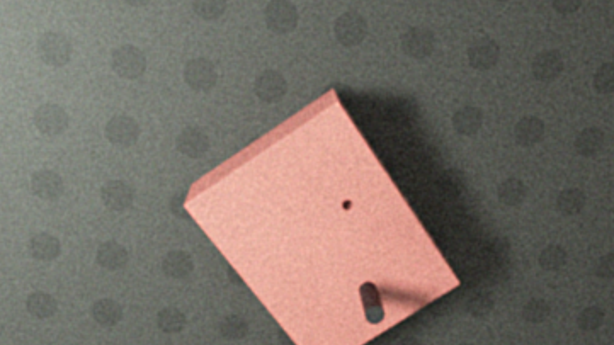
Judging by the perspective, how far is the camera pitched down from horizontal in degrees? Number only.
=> 73
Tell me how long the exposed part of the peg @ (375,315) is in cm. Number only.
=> 2.5
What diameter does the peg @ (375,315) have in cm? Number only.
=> 0.9
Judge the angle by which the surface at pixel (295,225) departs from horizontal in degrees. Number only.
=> 0
